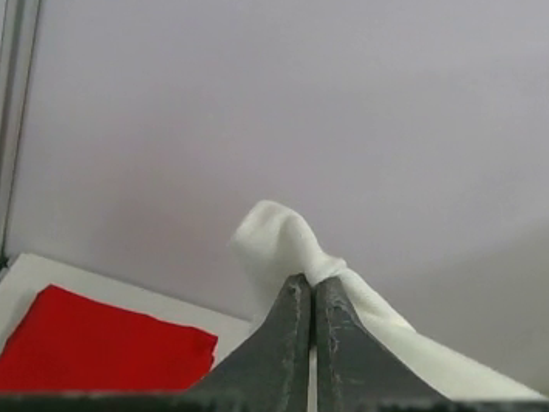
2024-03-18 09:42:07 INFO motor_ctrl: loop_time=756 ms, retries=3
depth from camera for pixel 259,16 About 0.692 m.
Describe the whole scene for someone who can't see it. A dark two-fingered gripper pinches a piece of white fabric in front of a plain, pale grey background. To the left, a red piece of cloth lies on a white surface, and a light vertical strip runs along the upper left edge.
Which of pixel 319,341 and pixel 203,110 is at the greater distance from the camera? Pixel 203,110.
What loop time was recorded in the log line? 756 ms
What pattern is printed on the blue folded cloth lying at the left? The cloth is red, with no visible pattern.
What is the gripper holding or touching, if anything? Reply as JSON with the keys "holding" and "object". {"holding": true, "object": "white cloth"}
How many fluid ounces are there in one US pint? 16 fluid ounces
